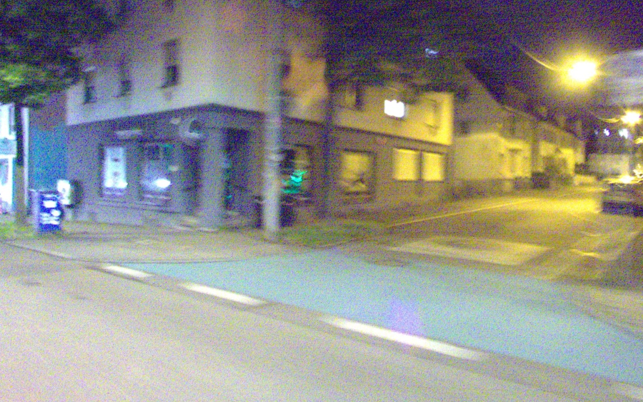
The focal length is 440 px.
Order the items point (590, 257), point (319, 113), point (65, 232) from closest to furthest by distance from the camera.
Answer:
point (590, 257), point (65, 232), point (319, 113)

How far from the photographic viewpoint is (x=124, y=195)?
638 inches

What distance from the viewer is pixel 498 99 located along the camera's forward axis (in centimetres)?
3776

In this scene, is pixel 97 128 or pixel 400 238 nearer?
pixel 400 238

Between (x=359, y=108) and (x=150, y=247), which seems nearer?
(x=150, y=247)

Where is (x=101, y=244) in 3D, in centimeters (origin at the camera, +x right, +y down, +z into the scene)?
(-579, 112, 1135)

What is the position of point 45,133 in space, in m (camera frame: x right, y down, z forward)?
(-15.17, -3.59, 23.28)

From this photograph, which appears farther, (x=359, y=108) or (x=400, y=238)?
(x=359, y=108)

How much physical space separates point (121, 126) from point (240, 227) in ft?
21.4

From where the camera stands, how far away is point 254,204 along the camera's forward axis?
1442 centimetres

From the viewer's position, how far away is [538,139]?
49390 millimetres

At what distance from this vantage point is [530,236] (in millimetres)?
13027

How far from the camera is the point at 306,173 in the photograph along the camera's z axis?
16603mm

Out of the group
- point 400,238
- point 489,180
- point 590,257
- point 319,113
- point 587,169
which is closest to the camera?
point 590,257

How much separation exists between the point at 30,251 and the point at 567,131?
7135cm

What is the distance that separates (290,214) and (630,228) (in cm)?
1147

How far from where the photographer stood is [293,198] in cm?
1449

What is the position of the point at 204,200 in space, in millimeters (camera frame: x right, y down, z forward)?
(-3964, -27, 14709)

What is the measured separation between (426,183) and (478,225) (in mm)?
9286

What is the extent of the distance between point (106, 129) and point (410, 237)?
12552 millimetres

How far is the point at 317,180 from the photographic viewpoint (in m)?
16.9

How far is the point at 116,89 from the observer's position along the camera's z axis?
16491 mm

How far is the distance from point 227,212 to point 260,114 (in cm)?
336
